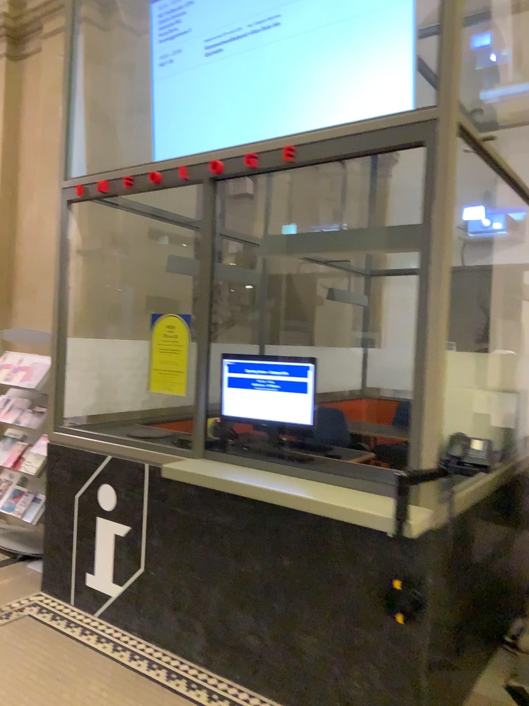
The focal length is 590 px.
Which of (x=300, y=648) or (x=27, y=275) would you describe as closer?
(x=300, y=648)

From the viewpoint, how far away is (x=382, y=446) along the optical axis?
2906 mm

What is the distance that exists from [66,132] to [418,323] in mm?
2585

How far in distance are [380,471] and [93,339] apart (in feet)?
7.23

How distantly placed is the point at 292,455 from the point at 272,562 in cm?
52

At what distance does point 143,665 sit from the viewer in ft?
9.30

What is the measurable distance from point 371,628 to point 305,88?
102 inches

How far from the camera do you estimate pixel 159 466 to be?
283cm

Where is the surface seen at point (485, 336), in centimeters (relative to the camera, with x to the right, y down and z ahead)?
(106, -4, 280)

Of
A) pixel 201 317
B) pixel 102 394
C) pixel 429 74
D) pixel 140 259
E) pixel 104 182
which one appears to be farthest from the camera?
pixel 140 259

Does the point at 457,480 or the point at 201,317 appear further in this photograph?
the point at 201,317

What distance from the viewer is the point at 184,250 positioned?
4.53 metres

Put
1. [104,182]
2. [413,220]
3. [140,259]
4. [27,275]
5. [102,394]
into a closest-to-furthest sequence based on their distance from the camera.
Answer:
[413,220] → [104,182] → [102,394] → [140,259] → [27,275]

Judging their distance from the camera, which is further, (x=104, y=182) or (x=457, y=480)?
(x=104, y=182)

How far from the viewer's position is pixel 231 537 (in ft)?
9.05

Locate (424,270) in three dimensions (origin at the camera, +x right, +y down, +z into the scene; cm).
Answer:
(61, -28, 223)

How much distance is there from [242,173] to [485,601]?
2.43m

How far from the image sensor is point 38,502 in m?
4.30

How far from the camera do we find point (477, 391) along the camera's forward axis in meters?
2.81

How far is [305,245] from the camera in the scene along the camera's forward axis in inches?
117

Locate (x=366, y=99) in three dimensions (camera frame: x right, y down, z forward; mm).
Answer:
(506, -1207, 2877)

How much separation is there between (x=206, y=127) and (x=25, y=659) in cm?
300

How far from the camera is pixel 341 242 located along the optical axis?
2840mm
